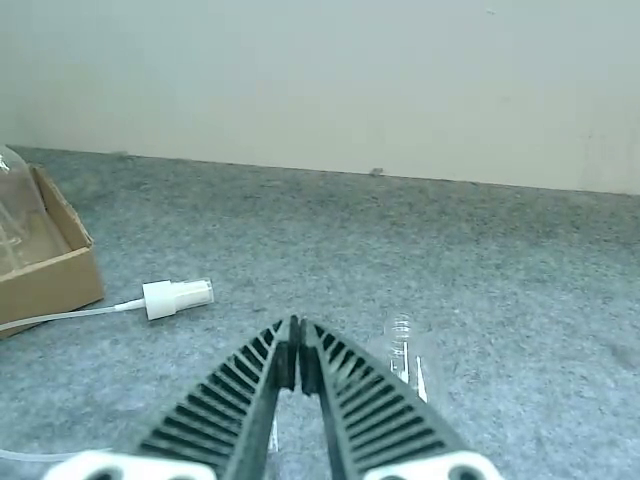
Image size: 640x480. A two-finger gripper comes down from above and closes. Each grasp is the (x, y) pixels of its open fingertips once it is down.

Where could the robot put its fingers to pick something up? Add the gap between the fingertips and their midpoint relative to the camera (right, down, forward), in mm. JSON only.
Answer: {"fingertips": [[173, 278], [195, 328]], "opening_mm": 52, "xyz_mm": [-95, 40, 290]}

